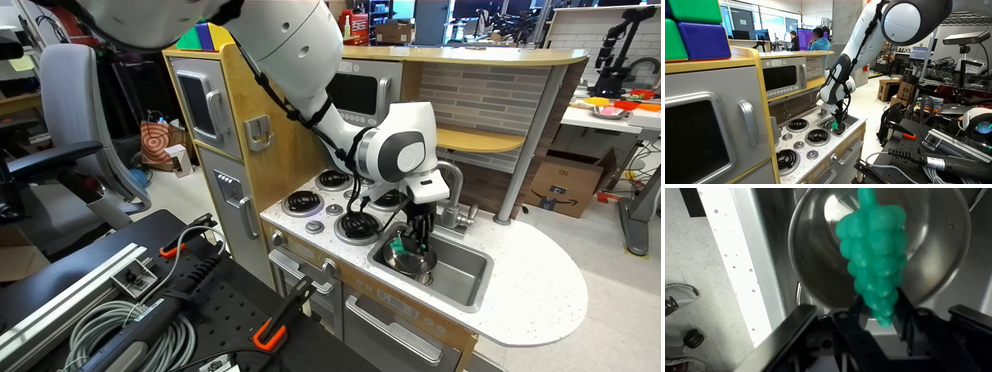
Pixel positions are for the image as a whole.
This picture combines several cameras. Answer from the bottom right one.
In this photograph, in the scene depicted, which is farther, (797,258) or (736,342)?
(736,342)

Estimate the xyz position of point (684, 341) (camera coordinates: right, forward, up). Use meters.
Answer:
(-0.568, 0.972, -0.243)

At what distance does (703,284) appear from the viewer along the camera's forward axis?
877 mm

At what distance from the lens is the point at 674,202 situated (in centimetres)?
72.0

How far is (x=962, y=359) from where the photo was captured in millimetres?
82

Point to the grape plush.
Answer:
[871, 245]

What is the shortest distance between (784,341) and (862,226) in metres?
0.07

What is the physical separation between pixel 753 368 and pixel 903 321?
0.08 meters

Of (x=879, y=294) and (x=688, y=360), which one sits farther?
(x=688, y=360)

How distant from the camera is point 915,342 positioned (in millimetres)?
116

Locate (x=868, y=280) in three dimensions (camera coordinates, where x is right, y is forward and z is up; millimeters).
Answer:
(22, 132, 0)

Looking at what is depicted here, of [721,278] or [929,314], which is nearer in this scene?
[929,314]

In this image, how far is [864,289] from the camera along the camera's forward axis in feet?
0.45

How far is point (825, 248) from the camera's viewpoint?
0.684 ft

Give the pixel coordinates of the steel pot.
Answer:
(940,245)

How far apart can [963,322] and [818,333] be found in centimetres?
7.2

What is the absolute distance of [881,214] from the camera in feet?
0.39

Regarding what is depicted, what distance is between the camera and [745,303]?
19.6 cm
